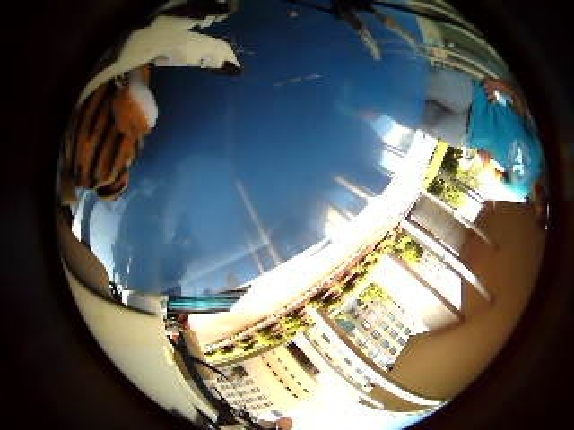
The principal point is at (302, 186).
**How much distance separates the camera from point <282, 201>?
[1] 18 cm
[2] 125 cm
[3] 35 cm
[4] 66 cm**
1

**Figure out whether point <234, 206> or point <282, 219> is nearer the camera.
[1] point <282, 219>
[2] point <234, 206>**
2

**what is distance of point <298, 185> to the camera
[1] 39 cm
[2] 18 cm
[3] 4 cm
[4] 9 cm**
2

